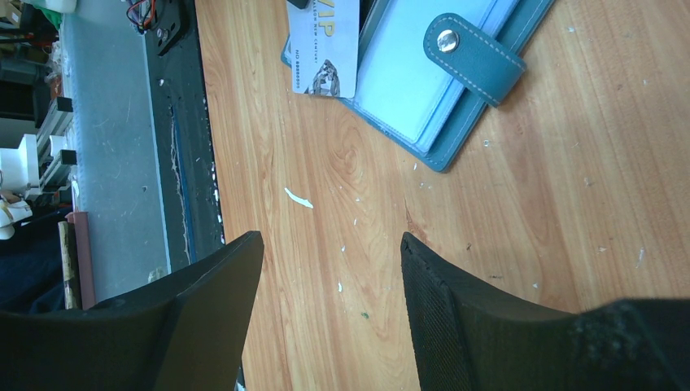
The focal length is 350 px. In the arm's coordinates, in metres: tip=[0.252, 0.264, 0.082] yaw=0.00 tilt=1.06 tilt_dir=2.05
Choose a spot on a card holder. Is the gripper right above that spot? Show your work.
Card holder: pixel (475, 56)
Where the gripper would land: (405, 229)
Gap right in the image ≈ 0.049 m
Gap up in the image ≈ 0.078 m
Image right, in the arm's axes = (cos(yaw), sin(yaw)) = (cos(0.00), sin(0.00)) = (1.000, 0.000)
Image up, in the arm's axes = (-sin(yaw), cos(yaw)) = (0.000, 1.000)
Move = gap right * image right + gap up * image up = 0.049 * (1.000, 0.000) + 0.078 * (0.000, 1.000) = (0.049, 0.078) m
New position = tip + move = (0.252, 0.264) + (0.049, 0.078) = (0.301, 0.342) m
Length of the move = sqrt(0.049^2 + 0.078^2) = 0.092 m
Lined up (within 0.02 m)? 0.092 >= 0.02, so no
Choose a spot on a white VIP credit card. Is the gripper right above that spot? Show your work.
White VIP credit card: pixel (324, 24)
Where the gripper would land: (405, 229)
Gap right in the image ≈ -0.045 m
Gap up in the image ≈ 0.124 m
Image right, in the arm's axes = (cos(yaw), sin(yaw)) = (cos(0.00), sin(0.00)) = (1.000, 0.000)
Image up, in the arm's axes = (-sin(yaw), cos(yaw)) = (0.000, 1.000)
Move = gap right * image right + gap up * image up = -0.045 * (1.000, 0.000) + 0.124 * (0.000, 1.000) = (-0.045, 0.124) m
New position = tip + move = (0.252, 0.264) + (-0.045, 0.124) = (0.207, 0.388) m
Length of the move = sqrt((-0.045)^2 + 0.124^2) = 0.132 m
Lined up (within 0.02 m)? 0.132 >= 0.02, so no
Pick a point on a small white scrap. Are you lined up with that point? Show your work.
Small white scrap: pixel (298, 199)
Where the gripper would land: (405, 229)
Gap right in the image ≈ -0.091 m
Gap up in the image ≈ 0.016 m
Image right, in the arm's axes = (cos(yaw), sin(yaw)) = (cos(0.00), sin(0.00)) = (1.000, 0.000)
Image up, in the arm's axes = (-sin(yaw), cos(yaw)) = (0.000, 1.000)
Move = gap right * image right + gap up * image up = -0.091 * (1.000, 0.000) + 0.016 * (0.000, 1.000) = (-0.091, 0.016) m
New position = tip + move = (0.252, 0.264) + (-0.091, 0.016) = (0.161, 0.280) m
Length of the move = sqrt((-0.091)^2 + 0.016^2) = 0.092 m
Lined up (within 0.02 m)? 0.092 >= 0.02, so no
